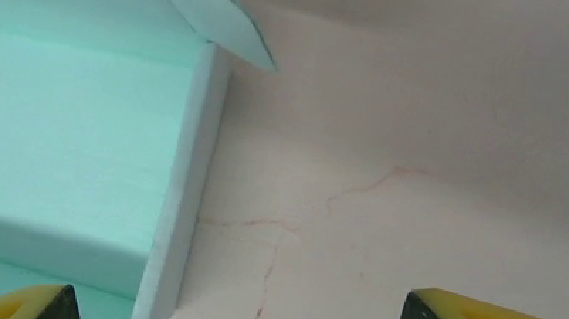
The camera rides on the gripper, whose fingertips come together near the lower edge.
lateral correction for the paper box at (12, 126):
9.9 centimeters to the left
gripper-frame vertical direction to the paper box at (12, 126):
down
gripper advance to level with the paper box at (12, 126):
14.5 centimeters
